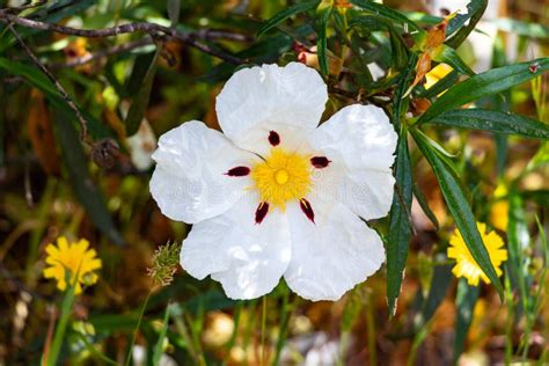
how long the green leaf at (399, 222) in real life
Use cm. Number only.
6.4
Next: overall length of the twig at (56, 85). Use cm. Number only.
5.1
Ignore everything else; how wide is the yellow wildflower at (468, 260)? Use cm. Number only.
2.2
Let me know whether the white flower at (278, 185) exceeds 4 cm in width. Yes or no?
yes
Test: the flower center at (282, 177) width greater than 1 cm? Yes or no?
yes
